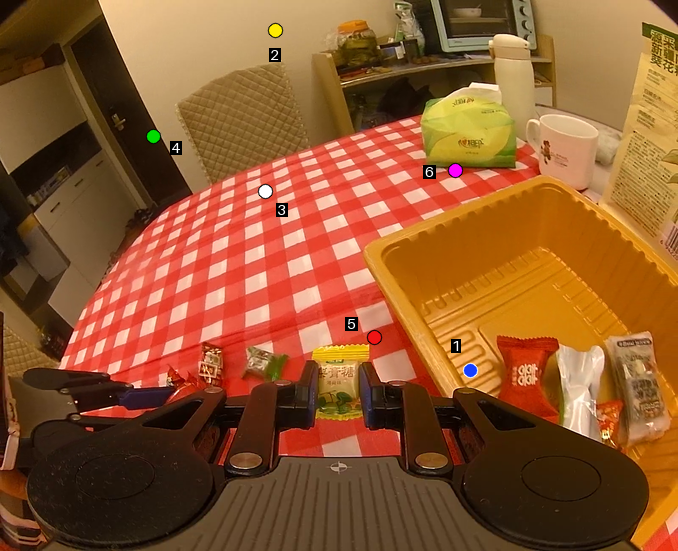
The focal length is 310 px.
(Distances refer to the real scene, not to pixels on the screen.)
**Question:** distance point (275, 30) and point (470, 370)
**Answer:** Somewhere around 134.9 cm.

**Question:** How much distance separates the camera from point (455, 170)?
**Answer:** Roughly 40.9 cm from the viewpoint.

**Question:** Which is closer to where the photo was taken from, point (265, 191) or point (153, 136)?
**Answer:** It looks like point (265, 191) is nearer.

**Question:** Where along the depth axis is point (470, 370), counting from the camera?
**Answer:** That's 22.0 cm.

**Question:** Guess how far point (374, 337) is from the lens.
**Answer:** Roughly 26.4 cm.

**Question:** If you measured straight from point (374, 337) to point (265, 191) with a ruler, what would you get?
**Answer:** Around 37.3 cm.

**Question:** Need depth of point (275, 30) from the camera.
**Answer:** It's roughly 92.0 cm from the lens.

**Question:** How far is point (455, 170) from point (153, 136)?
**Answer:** That's roughly 304.1 cm.

